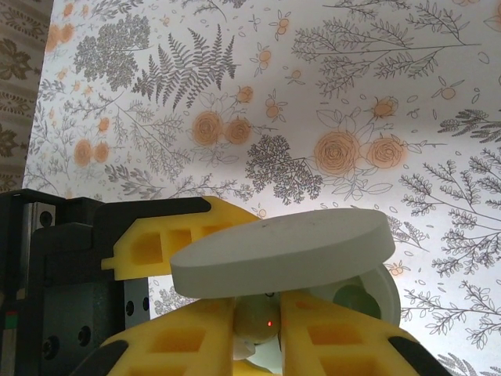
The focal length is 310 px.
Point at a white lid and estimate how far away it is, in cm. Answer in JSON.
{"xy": [318, 247], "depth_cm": 6.3}
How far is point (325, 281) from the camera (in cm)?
6.3
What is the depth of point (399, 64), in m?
0.259
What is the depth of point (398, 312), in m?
0.088
